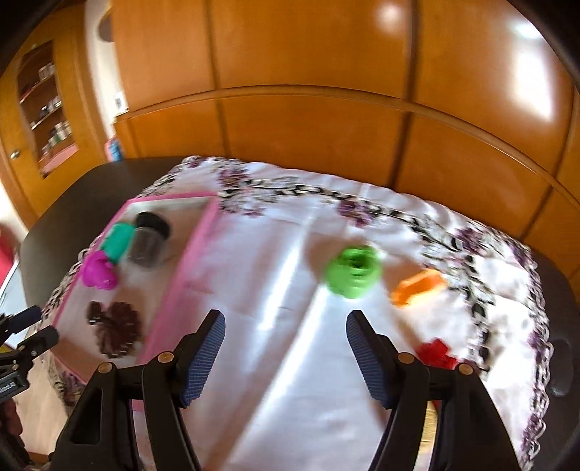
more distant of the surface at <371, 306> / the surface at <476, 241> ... The surface at <476, 241>.
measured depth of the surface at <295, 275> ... 0.246 m.
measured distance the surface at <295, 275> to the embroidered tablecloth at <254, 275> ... 0.046 m.
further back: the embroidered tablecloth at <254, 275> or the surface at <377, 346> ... The embroidered tablecloth at <254, 275>.
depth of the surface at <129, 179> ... 0.470 m.
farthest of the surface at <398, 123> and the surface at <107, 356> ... The surface at <398, 123>.
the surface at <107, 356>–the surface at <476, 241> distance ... 0.542 m.
